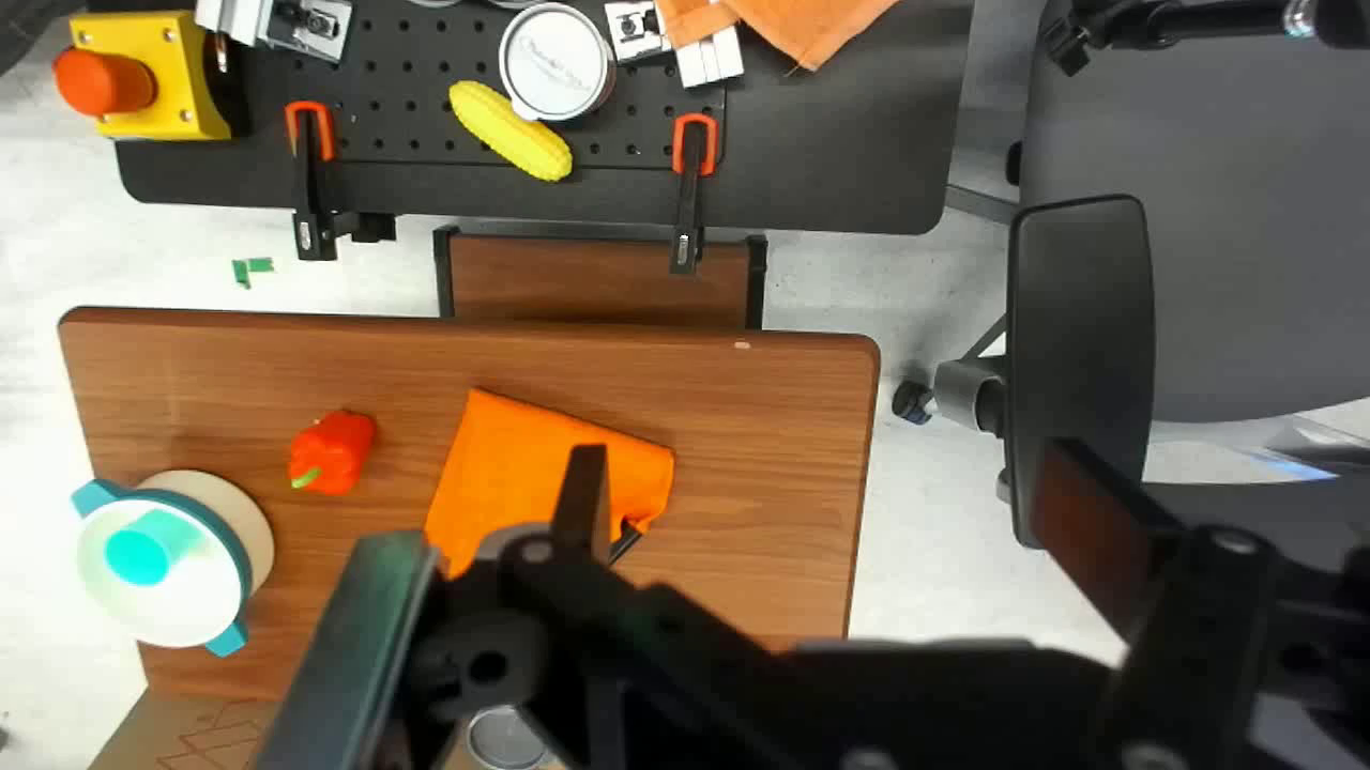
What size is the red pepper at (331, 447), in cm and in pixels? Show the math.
Physical size: about 6.0 cm
Edges: (323, 493), (339, 410)
Size in the image = sqrt((339 - 323)^2 + (493 - 410)^2) = 85 px
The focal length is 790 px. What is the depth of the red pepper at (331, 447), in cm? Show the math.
Distance from the camera = focal length * physical size / size in the image = 790 * 6.0 / 85 = 55.8 cm
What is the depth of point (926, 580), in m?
1.452
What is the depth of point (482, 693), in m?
0.114
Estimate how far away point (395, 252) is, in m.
1.280
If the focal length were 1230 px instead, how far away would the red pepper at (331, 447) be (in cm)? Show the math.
Distance from the camera = focal length * physical size / size in the image = 1230 * 6.0 / 85 = 86.8 cm
